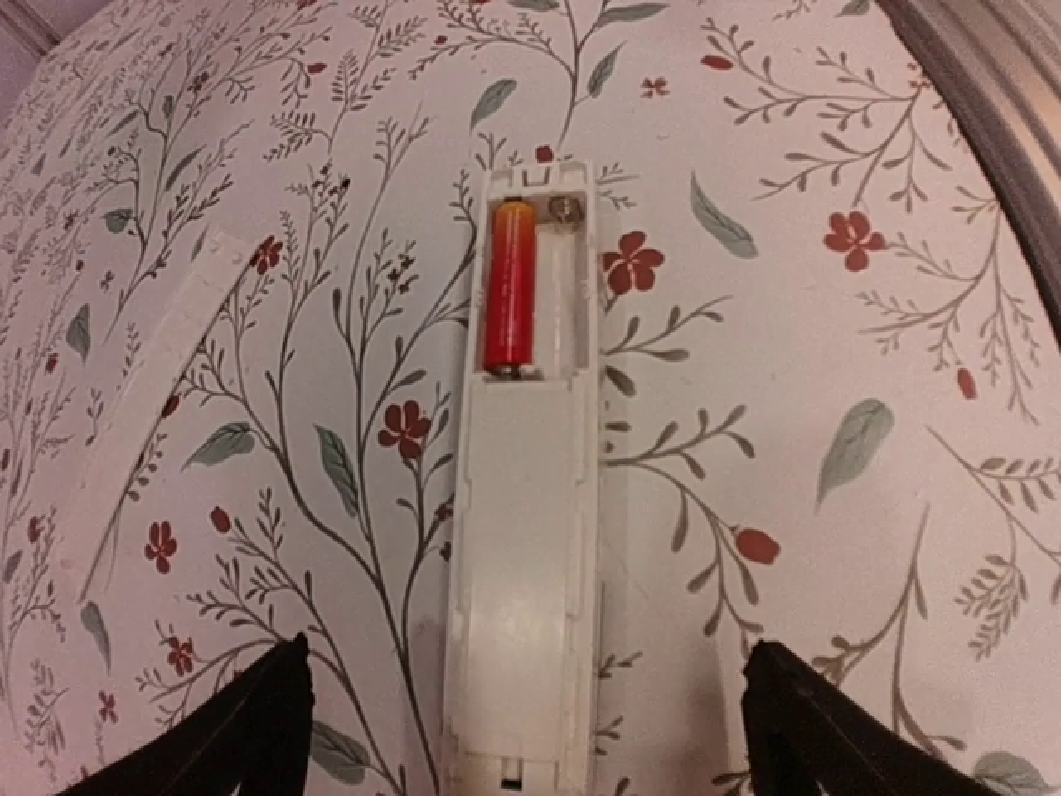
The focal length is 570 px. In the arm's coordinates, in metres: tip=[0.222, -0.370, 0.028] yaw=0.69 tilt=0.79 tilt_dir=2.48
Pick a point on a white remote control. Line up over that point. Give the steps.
White remote control: pixel (518, 548)
Going straight down, the gripper lands at: (532, 674)
Error right in the picture ≈ -0.003 m
Error up in the picture ≈ 0.025 m
Picture right, in the arm's axes = (cos(yaw), sin(yaw)) = (cos(0.69), sin(0.69)) = (0.771, 0.637)
Picture up, in the arm's axes = (-sin(yaw), cos(yaw)) = (-0.637, 0.771)
Move = error right × picture right + error up × picture up = -0.003 × (0.771, 0.637) + 0.025 × (-0.637, 0.771) = (-0.018, 0.017) m
New position = tip + move = (0.222, -0.370) + (-0.018, 0.017) = (0.204, -0.353) m
Length of the move = √((-0.018)² + 0.017²) = 0.025 m
Already lined up (within 0.02 m)? 0.025 ≥ 0.02, so no
